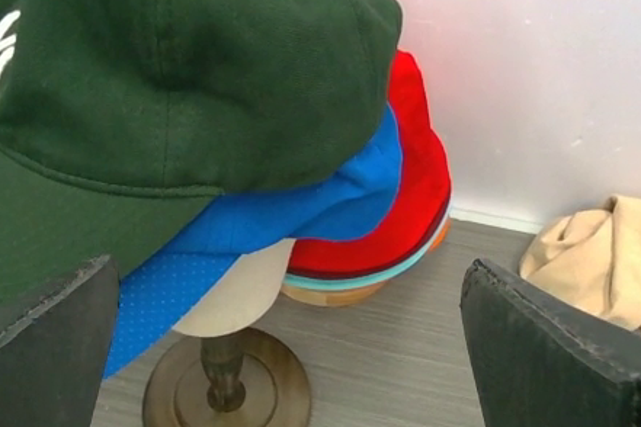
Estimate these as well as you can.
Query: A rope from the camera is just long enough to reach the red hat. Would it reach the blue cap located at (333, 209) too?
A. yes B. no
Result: A. yes
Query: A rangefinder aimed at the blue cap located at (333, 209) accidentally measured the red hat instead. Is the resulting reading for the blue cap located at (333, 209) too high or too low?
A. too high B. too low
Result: A. too high
